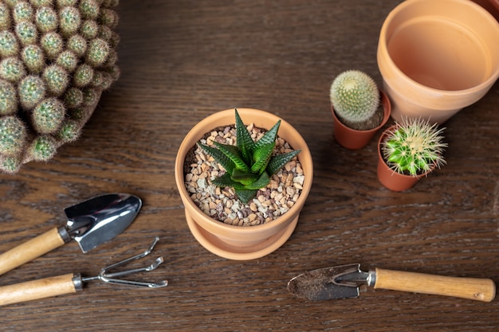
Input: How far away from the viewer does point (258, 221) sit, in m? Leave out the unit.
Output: 0.733
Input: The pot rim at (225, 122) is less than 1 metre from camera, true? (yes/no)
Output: Yes
